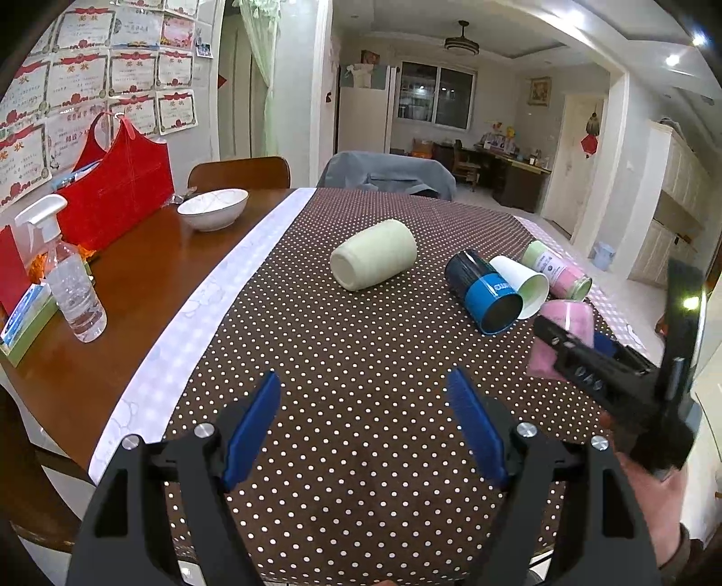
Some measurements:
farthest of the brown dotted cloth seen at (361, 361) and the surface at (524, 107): the surface at (524, 107)
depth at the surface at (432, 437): 8.5 in
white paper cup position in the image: (524, 284)
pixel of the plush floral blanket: no plush floral blanket visible
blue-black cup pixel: (488, 291)
